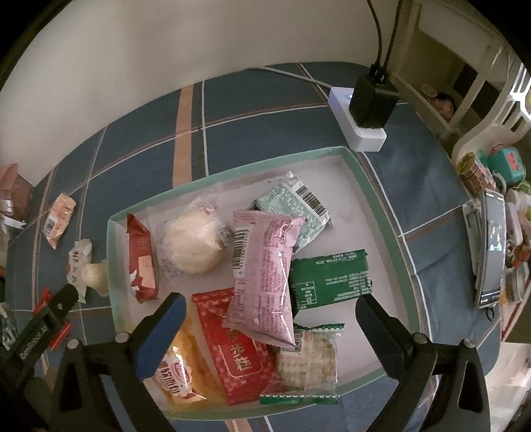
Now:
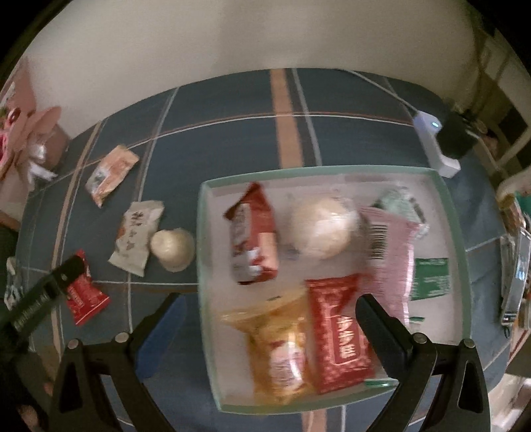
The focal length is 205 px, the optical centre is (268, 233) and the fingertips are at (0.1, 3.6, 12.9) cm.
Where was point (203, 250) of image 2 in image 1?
[112, 277]
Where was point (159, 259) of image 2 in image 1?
[90, 287]
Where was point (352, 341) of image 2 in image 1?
[244, 353]
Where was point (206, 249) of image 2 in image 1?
[117, 276]
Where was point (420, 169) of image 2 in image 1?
[321, 151]
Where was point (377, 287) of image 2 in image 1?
[236, 300]
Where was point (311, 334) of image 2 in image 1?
[206, 347]
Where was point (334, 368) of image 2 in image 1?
[234, 380]
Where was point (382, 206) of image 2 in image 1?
[258, 207]
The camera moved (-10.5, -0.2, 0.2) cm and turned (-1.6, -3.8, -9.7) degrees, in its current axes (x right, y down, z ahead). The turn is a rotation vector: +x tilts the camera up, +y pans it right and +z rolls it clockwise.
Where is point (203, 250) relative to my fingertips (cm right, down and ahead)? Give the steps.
Match in image 1: (112, 277)
Lens distortion: too large to triangulate
Depth by eye ≈ 18.2 cm
Right of the camera ≈ -6.0 cm
Down from the camera ≈ 1.6 cm
Offset = (right, down, depth) − fingertips = (-6.0, 1.6, 18.2) − (0.1, 3.6, 12.9) = (-6.1, -2.0, 5.3) cm
Would closing now pinch that exact spot? no
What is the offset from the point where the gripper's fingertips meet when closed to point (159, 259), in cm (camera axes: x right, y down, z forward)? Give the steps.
Match in image 1: (90, 287)
Lens distortion: too large to triangulate
Depth by eye ≈ 20.8 cm
Right of the camera ≈ -12.5 cm
Down from the camera ≈ 3.0 cm
Offset = (right, down, depth) − fingertips = (-12.5, 3.0, 20.8) − (0.1, 3.6, 12.9) = (-12.6, -0.6, 7.9) cm
Would closing now pinch that exact spot? no
